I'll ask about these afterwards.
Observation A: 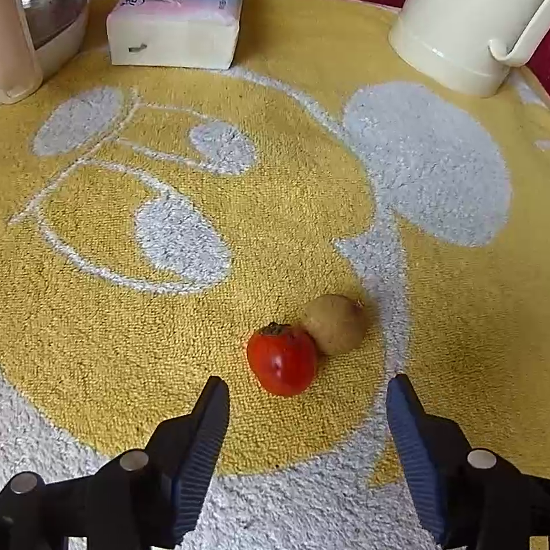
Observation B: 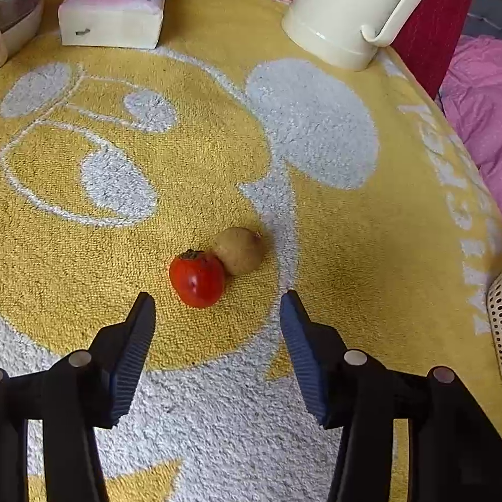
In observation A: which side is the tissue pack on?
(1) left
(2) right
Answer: (1)
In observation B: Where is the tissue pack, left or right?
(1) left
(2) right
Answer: (1)
